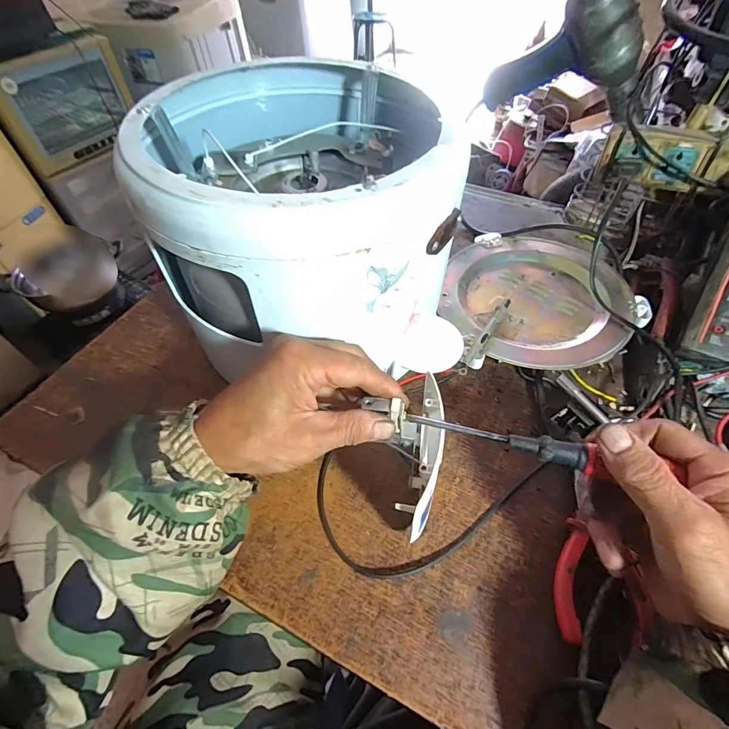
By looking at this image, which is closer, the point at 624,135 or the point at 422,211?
the point at 422,211

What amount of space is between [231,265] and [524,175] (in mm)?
1969

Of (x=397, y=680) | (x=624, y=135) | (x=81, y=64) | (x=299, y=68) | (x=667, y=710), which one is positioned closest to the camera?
(x=667, y=710)

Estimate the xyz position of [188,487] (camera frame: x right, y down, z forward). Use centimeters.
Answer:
(-10.3, 7.1, 22.9)

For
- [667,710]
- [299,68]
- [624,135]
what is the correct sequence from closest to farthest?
[667,710] → [299,68] → [624,135]

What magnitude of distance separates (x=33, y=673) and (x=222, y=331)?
0.251m

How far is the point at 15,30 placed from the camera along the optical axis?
3.924 ft

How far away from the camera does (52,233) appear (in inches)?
55.55

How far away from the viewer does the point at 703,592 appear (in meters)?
0.191

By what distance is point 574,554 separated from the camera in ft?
0.950

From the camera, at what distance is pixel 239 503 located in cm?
26.3

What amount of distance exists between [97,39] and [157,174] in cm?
157.2

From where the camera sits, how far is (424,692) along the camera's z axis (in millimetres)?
253

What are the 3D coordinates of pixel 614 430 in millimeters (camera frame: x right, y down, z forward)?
(144, 38, 227)

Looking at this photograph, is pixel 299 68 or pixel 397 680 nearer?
pixel 397 680

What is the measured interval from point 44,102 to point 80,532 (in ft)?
5.331

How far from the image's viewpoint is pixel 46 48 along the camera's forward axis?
3.954 ft

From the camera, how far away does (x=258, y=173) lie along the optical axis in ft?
1.213

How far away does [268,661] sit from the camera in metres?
0.483

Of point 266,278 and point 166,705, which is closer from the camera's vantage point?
point 266,278

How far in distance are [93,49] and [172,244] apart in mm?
1523

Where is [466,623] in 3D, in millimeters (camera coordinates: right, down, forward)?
(71, 182, 276)

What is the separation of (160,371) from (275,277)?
8.90 inches
